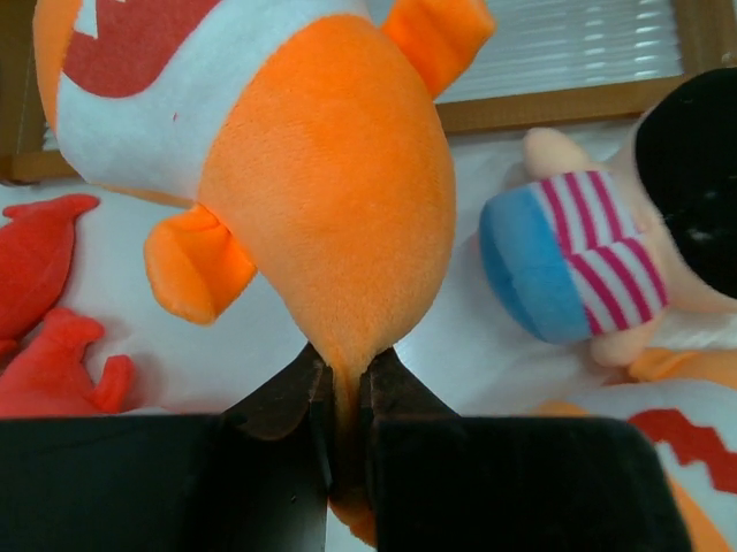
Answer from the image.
How far does the camera sit from the point at <551, 50>? Round it. Tell me briefly. -> 30 centimetres.
What depth does the camera see the point at <228, 70> at? Round it. Tell me briefly. -> Estimated at 10 centimetres.
camera to the point at <301, 222> distance pls
Round it. Tell me briefly. -> Roughly 11 centimetres from the viewpoint.
